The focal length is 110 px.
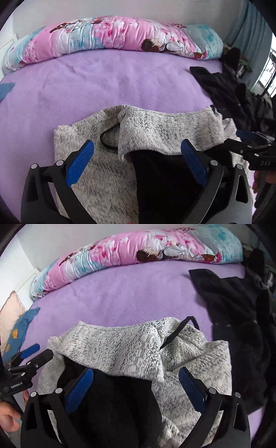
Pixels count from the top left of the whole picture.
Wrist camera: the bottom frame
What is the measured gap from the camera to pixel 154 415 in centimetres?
11.6

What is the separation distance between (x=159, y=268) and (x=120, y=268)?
0.222 meters

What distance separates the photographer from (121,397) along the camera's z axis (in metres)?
0.135

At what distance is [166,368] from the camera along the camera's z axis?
177mm

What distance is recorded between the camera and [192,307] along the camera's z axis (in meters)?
0.271

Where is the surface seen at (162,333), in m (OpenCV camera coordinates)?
(0.043, -0.012, 0.174)

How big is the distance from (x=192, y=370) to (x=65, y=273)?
0.855 meters

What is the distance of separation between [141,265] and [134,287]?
233 mm

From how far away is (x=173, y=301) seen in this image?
11.65 inches

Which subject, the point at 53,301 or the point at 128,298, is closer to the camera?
the point at 128,298

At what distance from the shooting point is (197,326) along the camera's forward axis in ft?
0.747

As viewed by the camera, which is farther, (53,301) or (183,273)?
(53,301)

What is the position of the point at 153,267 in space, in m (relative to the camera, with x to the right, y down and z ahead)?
(0.086, -0.363, 0.433)

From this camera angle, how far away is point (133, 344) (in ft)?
0.538

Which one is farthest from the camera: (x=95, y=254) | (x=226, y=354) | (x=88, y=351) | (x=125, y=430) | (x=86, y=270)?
(x=86, y=270)

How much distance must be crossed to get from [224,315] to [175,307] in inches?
6.02

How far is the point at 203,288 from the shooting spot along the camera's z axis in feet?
0.910

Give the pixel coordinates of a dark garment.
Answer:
(238, 320)
